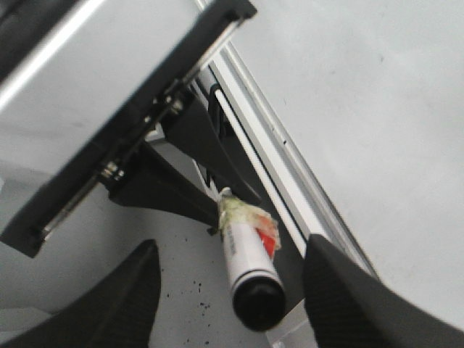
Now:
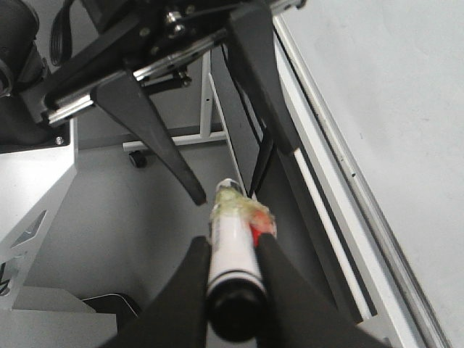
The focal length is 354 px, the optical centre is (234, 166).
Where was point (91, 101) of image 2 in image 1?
moved
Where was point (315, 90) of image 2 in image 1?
[240, 64]
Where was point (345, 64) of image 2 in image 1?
[260, 31]
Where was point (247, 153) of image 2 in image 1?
hidden
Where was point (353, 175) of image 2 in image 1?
[284, 142]
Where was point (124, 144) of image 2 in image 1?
hidden
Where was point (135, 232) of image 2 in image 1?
[101, 240]
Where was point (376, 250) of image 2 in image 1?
[317, 213]
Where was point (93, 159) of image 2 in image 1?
hidden
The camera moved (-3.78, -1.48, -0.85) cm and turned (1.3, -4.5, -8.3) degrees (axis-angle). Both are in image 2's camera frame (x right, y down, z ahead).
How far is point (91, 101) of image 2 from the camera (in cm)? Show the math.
In image 1: it moved, so can't triangulate
Depth by eye ~ 18.2 cm
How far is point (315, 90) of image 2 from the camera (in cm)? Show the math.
In image 1: (240, 64)
Lens distortion: small
With the camera's turn undone = (240, 64) rotated by (-1.3, 4.5, 8.3) degrees = (282, 76)
Disparity in x = 282 - 315 = -33 px
Pixels from centre = 282 - 234 = 48 px
Depth = (focal length * move right - pixels from centre * move ahead) / disparity = (354 * (-3.78) - 48 * (-0.85)) / (-33) = (-1338.12 - (-40.8)) / (-33) = -1297.32 / (-33) = 39.3 cm
